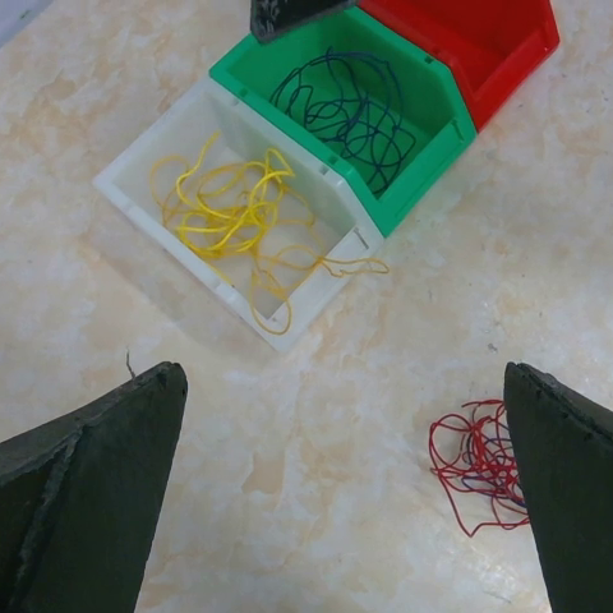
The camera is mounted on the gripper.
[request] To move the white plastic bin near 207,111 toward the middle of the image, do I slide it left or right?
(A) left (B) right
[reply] B
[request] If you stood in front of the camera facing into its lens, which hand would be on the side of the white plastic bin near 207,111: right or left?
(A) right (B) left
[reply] A
